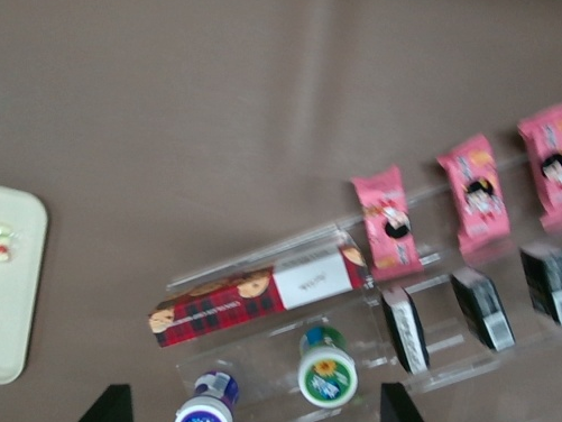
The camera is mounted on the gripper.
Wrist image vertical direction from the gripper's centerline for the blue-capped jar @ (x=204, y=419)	Down
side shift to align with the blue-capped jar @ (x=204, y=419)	Left by 0.070 m
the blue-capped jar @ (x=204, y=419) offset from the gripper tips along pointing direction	0.237 m
